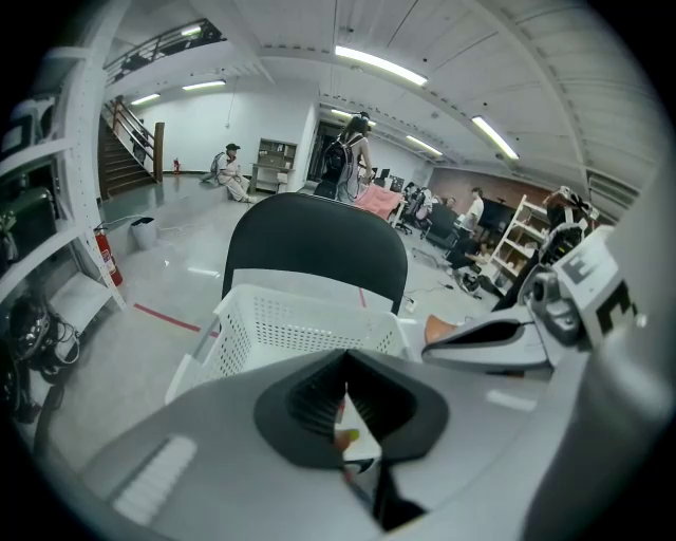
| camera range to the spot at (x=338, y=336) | 0.366 m |
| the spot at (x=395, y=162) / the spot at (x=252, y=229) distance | 6.107 m |
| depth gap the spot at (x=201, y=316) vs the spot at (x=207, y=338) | 0.560 m |
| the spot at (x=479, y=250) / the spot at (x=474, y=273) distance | 1.225 m |
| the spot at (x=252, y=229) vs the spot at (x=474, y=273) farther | the spot at (x=474, y=273) |
